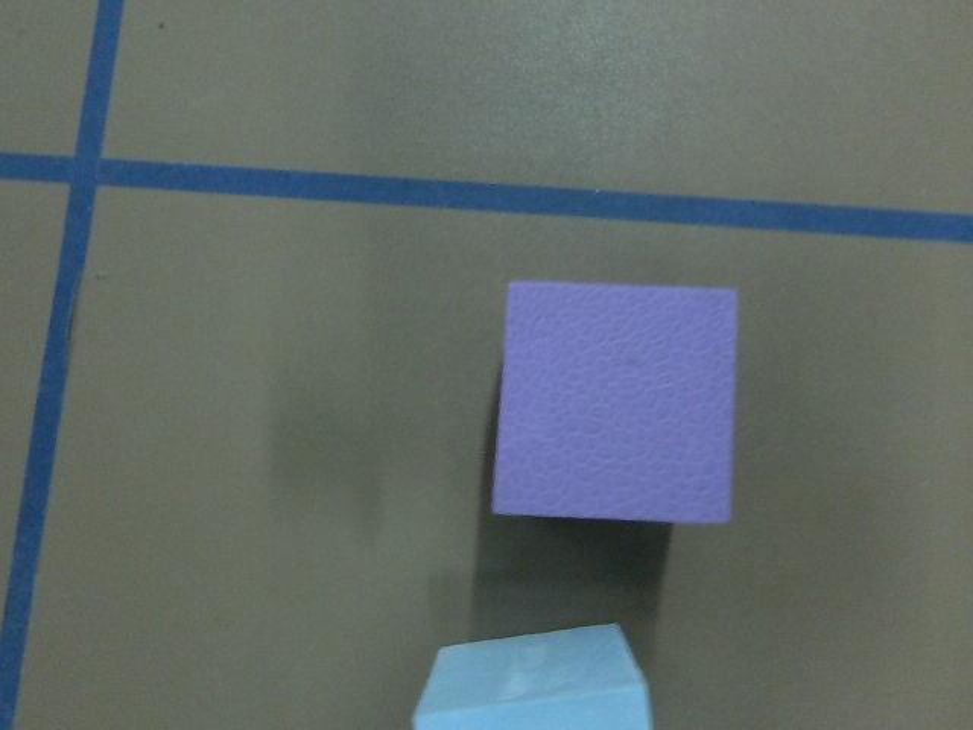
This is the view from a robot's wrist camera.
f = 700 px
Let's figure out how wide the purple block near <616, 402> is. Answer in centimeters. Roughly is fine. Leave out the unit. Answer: 6
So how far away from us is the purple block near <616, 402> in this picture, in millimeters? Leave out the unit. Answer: 183
